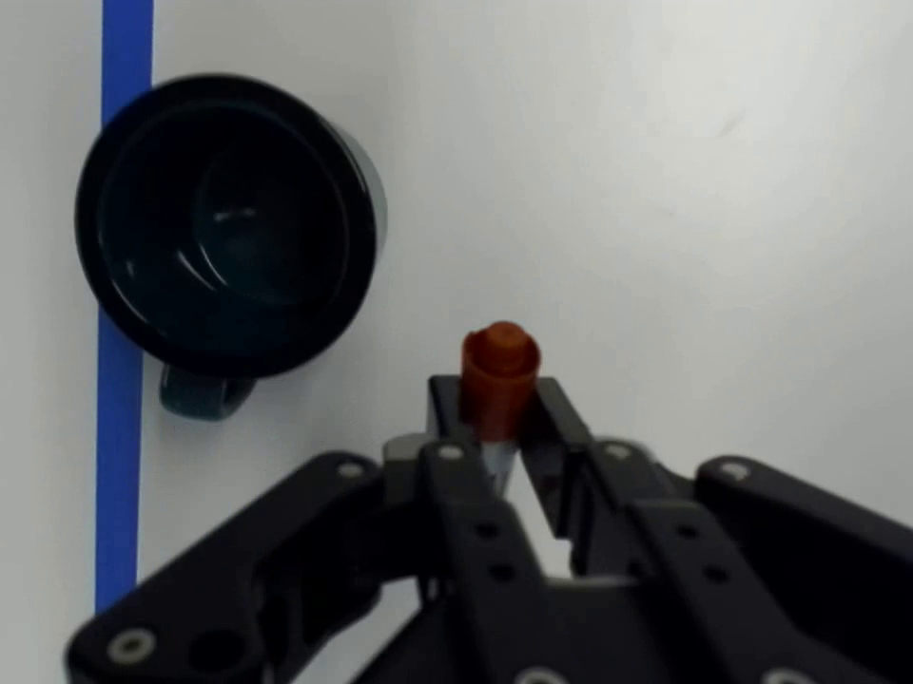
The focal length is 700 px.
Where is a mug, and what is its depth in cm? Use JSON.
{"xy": [230, 228], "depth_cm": 31.1}
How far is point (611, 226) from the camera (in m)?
0.30
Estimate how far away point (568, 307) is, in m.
0.32
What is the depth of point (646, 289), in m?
0.31
